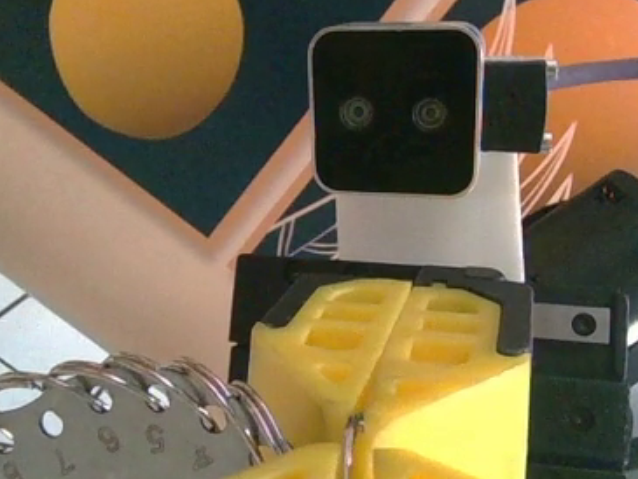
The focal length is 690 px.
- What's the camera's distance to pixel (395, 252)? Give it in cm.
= 18.8
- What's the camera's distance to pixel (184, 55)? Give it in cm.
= 63.3
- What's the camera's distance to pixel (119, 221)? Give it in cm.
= 67.7
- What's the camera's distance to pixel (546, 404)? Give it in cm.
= 16.7
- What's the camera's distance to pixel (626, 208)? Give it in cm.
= 23.5
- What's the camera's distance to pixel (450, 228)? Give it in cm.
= 18.4
